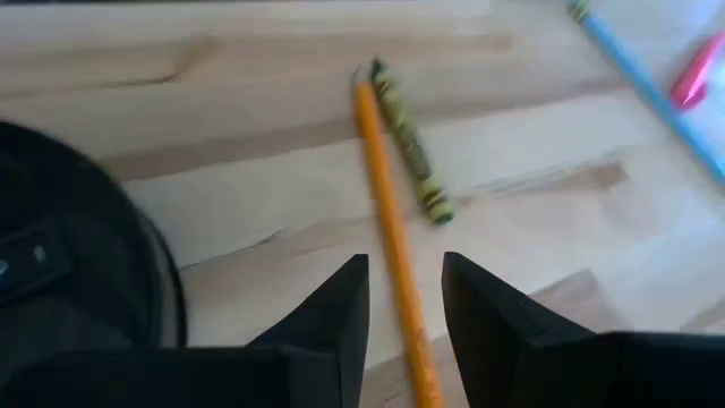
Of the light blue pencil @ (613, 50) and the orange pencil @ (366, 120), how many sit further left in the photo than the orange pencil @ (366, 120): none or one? None
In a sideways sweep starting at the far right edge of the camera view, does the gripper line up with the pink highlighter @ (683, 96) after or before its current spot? Before
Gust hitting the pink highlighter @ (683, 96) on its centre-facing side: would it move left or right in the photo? Right
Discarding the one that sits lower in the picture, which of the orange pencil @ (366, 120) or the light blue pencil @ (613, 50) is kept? The light blue pencil
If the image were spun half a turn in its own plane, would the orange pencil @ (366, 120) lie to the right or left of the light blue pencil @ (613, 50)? Right
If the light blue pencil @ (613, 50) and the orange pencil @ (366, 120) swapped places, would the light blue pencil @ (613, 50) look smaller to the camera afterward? No
